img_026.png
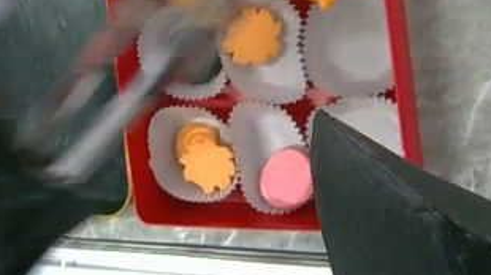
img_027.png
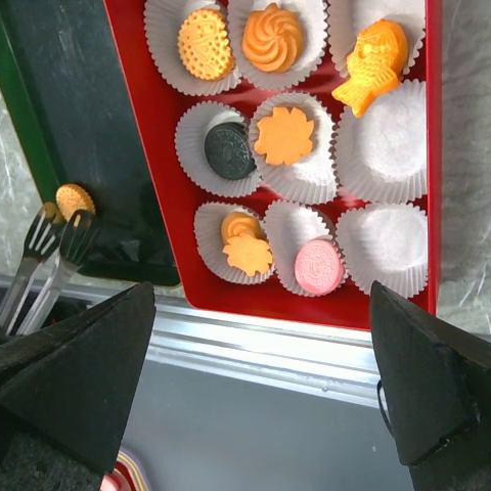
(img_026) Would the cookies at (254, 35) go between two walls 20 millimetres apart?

No.

